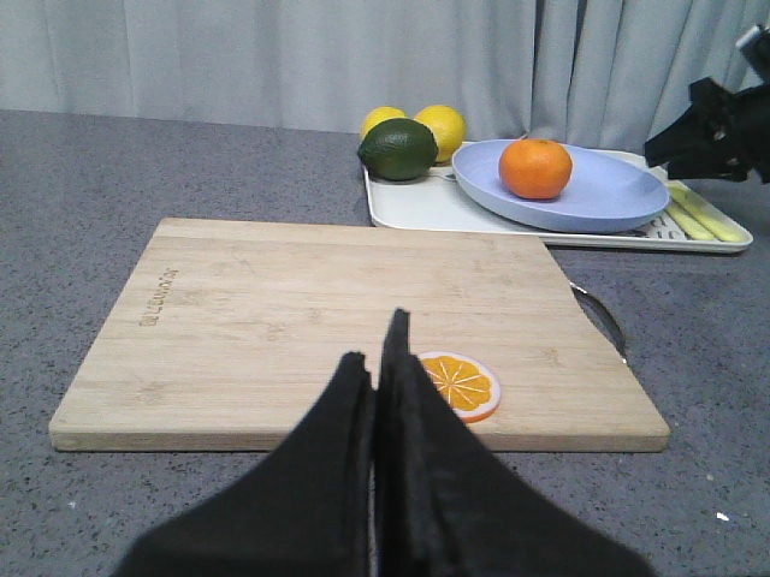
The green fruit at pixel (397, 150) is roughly 9 centimeters across.
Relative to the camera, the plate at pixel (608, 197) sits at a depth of 67 centimeters.
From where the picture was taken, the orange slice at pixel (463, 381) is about 34 centimeters away.
